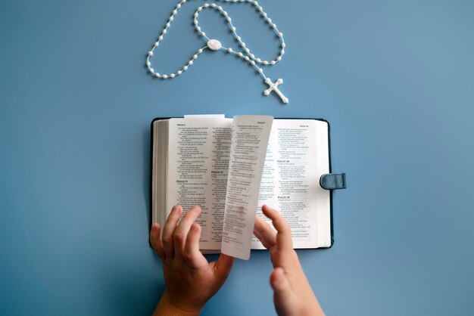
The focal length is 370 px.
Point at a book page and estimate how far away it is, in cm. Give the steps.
Position in the image: (244, 182)
Endpoints: (235, 256), (253, 116)
Apparent span = √((253 - 235)² + (256 - 116)²) = 141 px
Physical span ≈ 16.3 cm
Depth = focal length · physical span / apparent span = 370 · 16.3 / 141 = 42.8 cm
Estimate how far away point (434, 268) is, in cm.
51.7
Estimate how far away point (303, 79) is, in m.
0.515
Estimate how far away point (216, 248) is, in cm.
48.4
